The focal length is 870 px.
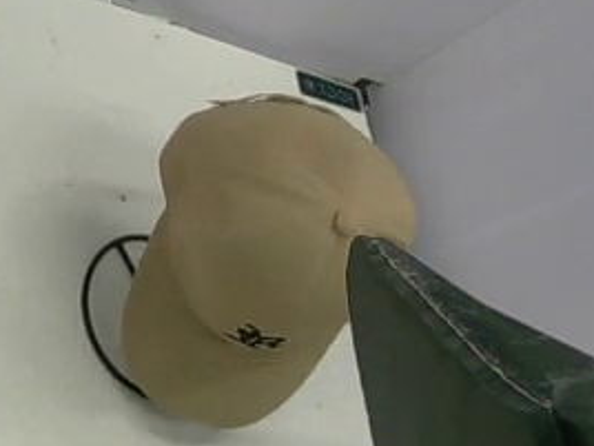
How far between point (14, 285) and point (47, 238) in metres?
0.054

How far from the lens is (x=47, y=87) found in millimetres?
751

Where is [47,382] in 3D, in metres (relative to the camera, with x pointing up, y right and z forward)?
(-0.120, -0.187, 0.642)

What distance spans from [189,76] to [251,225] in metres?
0.374

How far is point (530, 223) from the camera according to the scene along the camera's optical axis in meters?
0.990

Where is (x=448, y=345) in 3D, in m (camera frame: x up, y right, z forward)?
(-0.013, 0.016, 0.099)

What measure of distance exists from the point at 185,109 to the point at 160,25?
0.101 m

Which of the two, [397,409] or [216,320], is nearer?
[397,409]

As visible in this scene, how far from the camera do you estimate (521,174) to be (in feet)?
3.305

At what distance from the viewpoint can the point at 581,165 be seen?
3.146 feet

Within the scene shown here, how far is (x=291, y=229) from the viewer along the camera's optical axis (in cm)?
56.0

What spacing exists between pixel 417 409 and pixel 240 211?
0.458m

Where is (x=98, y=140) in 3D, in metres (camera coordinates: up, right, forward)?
(0.074, -0.179, 0.768)

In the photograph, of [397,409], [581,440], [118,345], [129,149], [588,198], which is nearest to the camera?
[581,440]

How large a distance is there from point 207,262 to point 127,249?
191 mm

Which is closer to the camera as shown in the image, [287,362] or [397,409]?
[397,409]

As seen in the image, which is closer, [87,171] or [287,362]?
[287,362]

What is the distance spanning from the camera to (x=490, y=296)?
3.318ft

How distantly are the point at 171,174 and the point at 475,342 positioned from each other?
51.6 cm

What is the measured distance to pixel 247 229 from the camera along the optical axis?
56.4cm

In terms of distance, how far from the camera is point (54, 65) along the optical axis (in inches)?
30.12

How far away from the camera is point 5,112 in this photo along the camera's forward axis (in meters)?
0.706

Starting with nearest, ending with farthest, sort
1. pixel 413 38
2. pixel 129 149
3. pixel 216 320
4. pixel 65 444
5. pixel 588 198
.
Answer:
pixel 216 320
pixel 65 444
pixel 129 149
pixel 588 198
pixel 413 38
